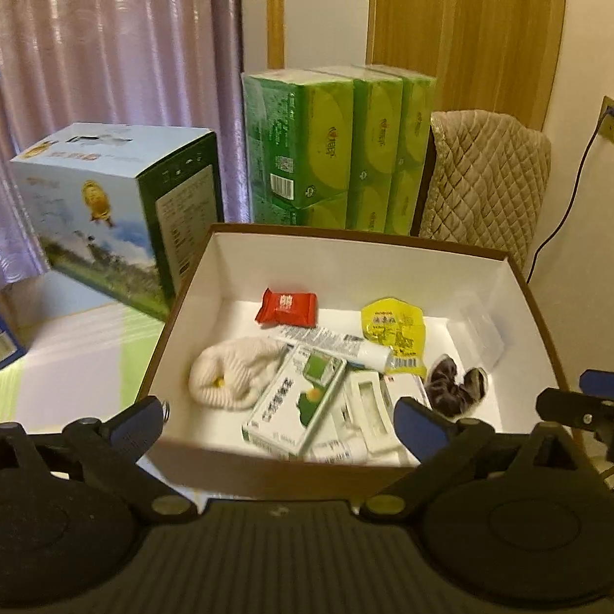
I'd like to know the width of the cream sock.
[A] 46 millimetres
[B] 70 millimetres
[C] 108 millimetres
B
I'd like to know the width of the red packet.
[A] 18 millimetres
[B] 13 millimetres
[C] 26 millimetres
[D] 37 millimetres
D
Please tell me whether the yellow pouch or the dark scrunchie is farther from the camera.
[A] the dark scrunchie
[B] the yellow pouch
B
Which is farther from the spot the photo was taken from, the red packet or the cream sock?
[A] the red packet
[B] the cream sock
A
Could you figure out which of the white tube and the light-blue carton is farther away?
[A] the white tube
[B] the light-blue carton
A
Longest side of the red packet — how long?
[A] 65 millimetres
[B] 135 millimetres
A
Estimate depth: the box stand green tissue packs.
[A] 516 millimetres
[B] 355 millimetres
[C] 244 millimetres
B
